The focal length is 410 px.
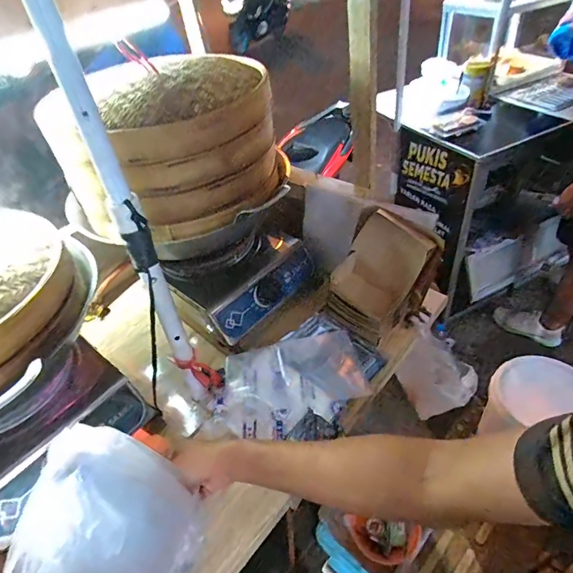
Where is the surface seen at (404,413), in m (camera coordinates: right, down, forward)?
(0.446, 0.483, 1.536)

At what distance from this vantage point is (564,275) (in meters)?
1.663

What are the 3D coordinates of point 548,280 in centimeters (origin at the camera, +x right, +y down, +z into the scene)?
(107.8, -2.4, 166.5)

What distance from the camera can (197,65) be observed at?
0.716m

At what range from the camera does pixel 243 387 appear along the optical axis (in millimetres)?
708

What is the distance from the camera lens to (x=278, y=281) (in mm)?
848

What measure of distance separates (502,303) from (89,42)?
1.694 metres

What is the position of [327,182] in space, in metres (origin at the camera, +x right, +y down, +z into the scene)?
(0.088, -0.223, 0.867)

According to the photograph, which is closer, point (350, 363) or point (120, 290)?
point (350, 363)

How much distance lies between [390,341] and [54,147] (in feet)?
2.270

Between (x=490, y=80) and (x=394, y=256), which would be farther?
(x=490, y=80)

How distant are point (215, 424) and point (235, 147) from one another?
0.477 metres

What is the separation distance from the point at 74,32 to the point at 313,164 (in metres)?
1.736

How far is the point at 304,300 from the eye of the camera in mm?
868

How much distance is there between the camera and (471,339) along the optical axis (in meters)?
1.787

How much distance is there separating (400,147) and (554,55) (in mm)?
660

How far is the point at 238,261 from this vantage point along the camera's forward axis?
33.75 inches

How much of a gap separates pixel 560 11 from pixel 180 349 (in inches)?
69.76

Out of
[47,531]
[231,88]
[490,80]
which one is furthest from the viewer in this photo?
[490,80]

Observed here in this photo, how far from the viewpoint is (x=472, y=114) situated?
4.769 feet

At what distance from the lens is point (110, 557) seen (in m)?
0.381

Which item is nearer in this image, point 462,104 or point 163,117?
point 163,117

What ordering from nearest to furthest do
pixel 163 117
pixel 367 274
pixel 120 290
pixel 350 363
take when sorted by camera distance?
pixel 163 117, pixel 350 363, pixel 367 274, pixel 120 290
